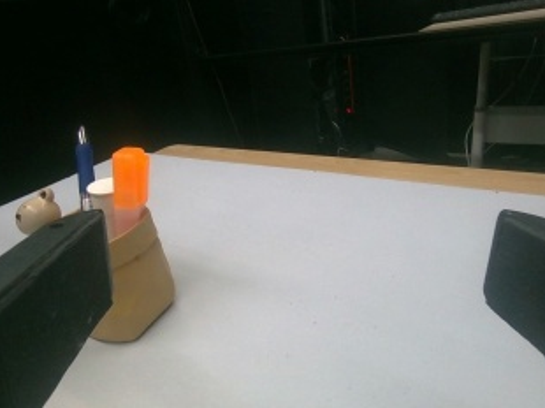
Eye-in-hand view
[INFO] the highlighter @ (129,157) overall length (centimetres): 5
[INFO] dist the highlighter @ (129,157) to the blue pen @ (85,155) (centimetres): 7
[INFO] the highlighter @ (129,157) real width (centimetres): 2
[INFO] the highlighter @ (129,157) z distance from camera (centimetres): 24
